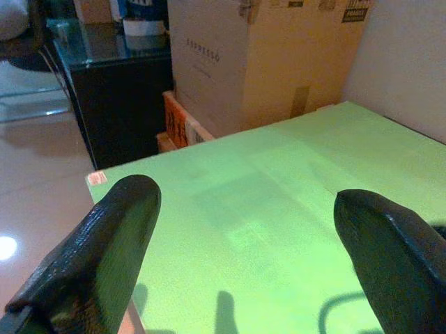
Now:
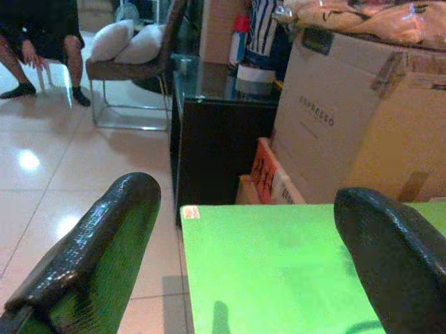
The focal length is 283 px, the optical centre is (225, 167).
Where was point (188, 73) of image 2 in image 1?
[69, 39]
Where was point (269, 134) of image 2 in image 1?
[172, 86]
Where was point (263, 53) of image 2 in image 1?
[145, 4]
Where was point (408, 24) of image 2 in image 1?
out of view
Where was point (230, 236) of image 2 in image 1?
hidden
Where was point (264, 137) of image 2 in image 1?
[168, 90]
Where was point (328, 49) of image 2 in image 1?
out of view
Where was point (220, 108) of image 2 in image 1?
[113, 70]
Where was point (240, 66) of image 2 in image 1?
[125, 21]
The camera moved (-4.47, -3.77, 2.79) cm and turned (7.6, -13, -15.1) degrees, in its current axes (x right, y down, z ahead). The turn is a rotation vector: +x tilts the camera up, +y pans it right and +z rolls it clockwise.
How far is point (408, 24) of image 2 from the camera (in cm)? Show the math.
Same point in image 1: out of view, so can't triangulate
Estimated depth ≈ 47.5 cm
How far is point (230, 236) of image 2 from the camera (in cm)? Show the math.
Same point in image 1: hidden, so can't triangulate
Estimated depth ≈ 38.3 cm
